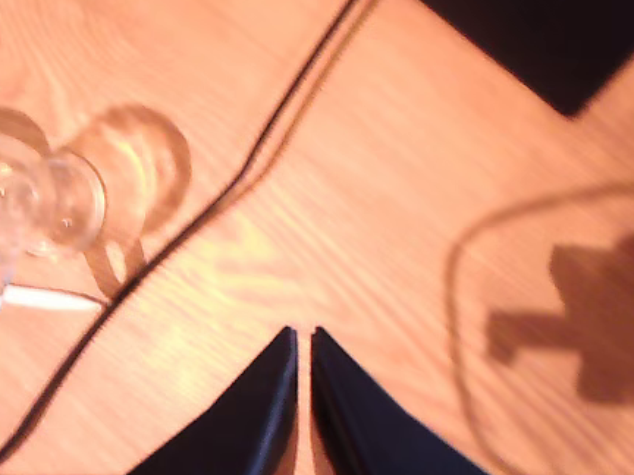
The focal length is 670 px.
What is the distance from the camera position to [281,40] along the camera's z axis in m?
0.310

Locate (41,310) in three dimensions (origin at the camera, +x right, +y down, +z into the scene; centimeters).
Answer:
(-13.6, 3.6, 32.8)

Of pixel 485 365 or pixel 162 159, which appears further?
pixel 162 159

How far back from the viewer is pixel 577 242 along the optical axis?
0.280 meters

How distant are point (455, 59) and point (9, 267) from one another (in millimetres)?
238

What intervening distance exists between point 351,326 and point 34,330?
0.158 metres

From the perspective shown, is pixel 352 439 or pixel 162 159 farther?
pixel 162 159

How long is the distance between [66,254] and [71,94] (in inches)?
3.18

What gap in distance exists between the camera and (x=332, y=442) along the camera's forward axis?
0.100 m

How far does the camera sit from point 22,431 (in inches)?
12.87

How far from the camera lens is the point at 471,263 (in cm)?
28.8

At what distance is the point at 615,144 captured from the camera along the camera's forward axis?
279 mm

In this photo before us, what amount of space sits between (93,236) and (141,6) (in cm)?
11.7

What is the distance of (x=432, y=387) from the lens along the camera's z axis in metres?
0.289

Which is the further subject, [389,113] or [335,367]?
[389,113]

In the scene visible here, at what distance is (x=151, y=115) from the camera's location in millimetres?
321

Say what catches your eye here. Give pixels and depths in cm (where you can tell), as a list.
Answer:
- black cable (256,153)
- pen (12,289): 33.0 cm

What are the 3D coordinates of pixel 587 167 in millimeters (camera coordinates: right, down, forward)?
(112, -29, 280)
